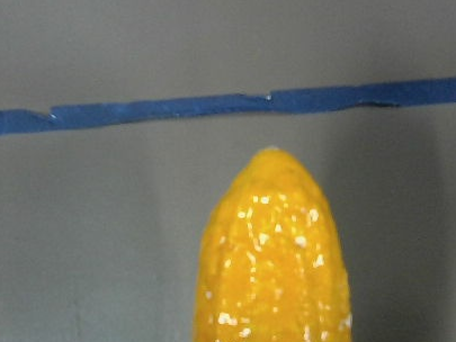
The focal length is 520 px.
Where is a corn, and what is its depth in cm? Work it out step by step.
Location: (274, 324)
Edge pixels: (194, 321), (351, 319)
Span in the image = √((351 − 194)² + (321 − 319)²) = 157 px
Actual span ≈ 4.3 cm
Depth = focal length × actual span / span in the image = 520 × 4.3 / 157 = 14.2 cm
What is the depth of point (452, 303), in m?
0.209
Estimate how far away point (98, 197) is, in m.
0.212
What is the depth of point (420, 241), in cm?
20.8
